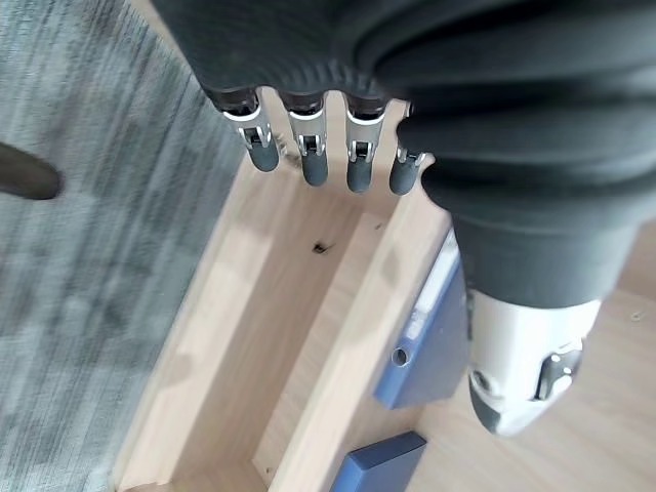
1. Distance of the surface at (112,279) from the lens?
about 60.3 centimeters
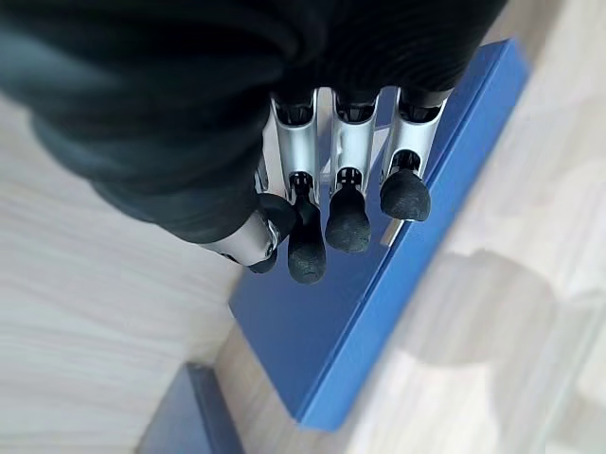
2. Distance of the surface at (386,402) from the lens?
about 24.9 centimeters
